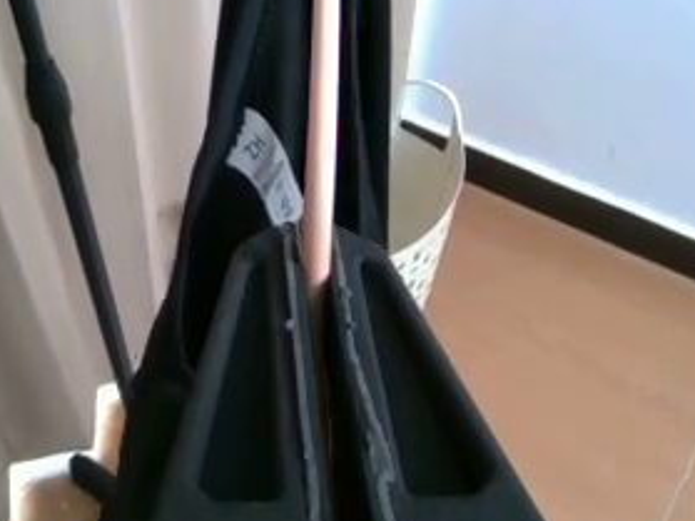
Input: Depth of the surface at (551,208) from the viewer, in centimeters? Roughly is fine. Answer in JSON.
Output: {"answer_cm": 172}
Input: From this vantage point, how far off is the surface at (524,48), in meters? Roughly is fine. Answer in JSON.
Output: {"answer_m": 1.55}
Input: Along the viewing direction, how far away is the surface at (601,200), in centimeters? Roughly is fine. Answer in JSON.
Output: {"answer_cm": 164}
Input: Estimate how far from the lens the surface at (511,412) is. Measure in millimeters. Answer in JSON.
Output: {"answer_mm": 1397}
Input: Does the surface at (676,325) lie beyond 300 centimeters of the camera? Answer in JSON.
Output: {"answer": false}
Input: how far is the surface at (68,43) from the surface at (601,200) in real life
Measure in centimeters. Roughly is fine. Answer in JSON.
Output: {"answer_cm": 110}
